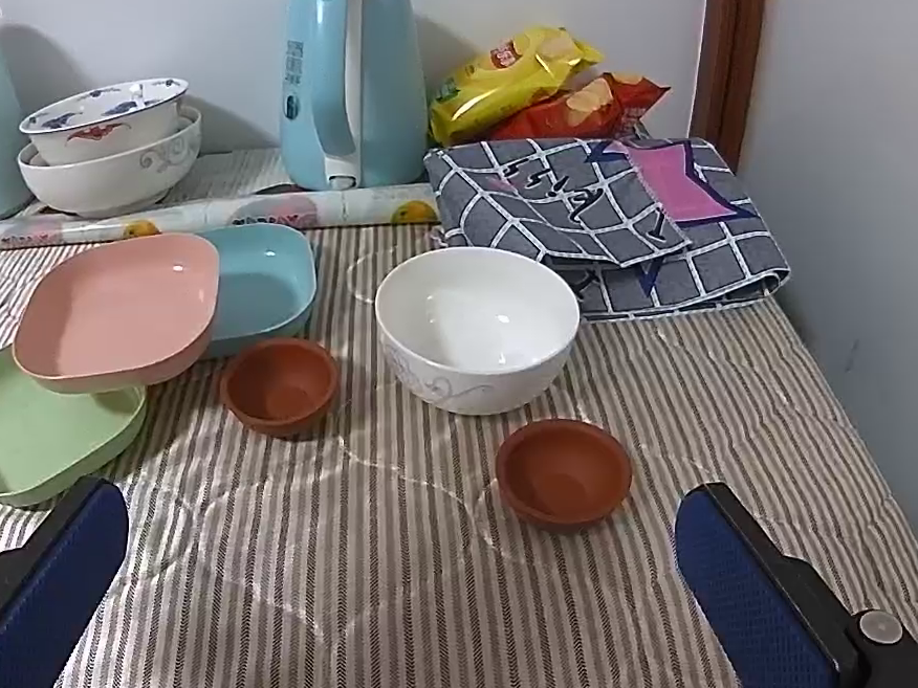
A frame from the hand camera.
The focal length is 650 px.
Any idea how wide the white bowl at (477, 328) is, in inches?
4.7 inches.

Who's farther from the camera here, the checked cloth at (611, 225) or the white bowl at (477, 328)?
The checked cloth.

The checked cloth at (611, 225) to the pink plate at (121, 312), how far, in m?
0.379 meters.

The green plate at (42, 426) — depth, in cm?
38.2 centimeters.

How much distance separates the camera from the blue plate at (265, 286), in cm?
49.8 centimeters.

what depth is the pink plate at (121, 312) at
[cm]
42.6 centimeters.

